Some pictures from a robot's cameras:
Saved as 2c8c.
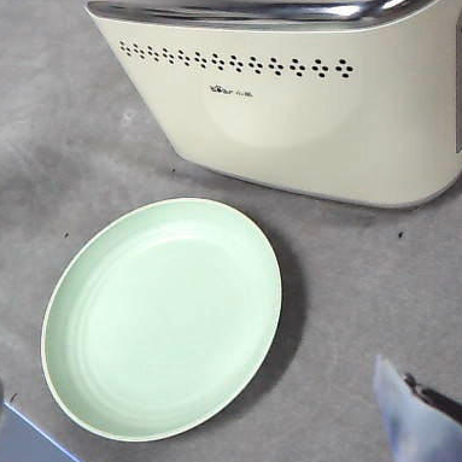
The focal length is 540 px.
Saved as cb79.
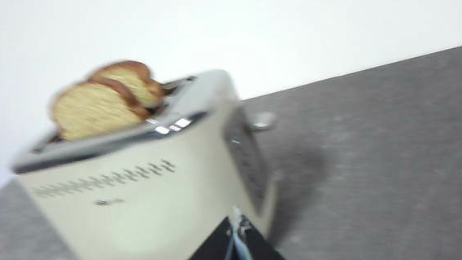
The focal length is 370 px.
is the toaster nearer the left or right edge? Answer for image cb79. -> left
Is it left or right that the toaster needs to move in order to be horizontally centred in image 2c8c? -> left
